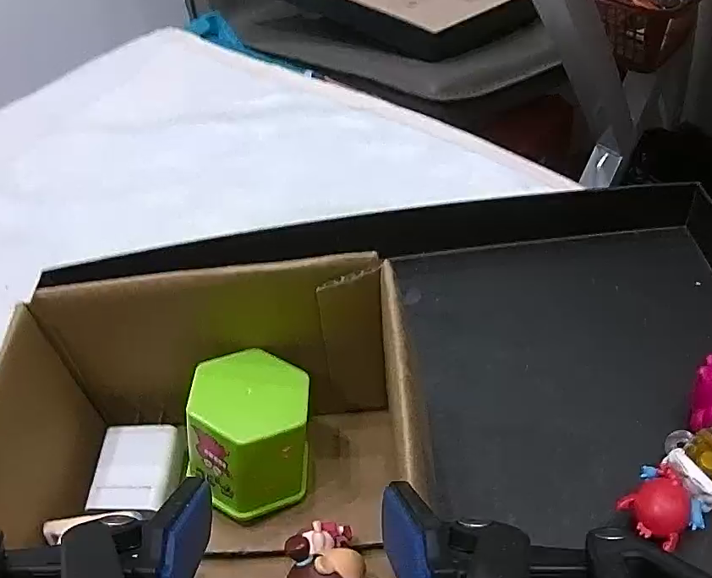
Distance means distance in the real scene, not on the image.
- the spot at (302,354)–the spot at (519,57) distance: 499 mm
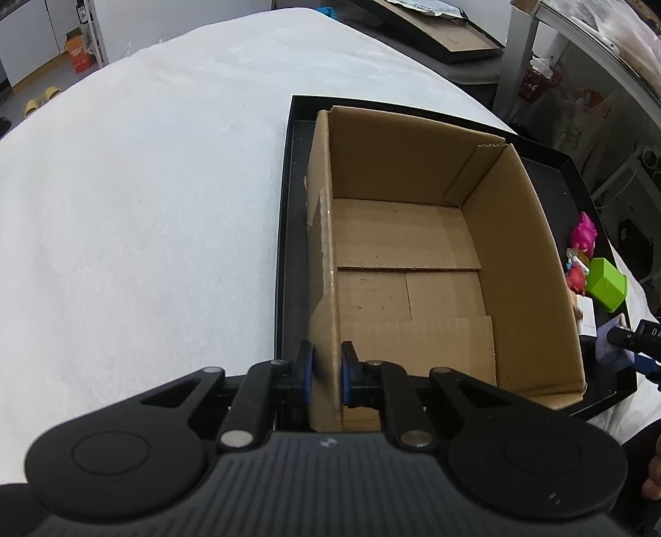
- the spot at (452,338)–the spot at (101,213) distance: 333 mm
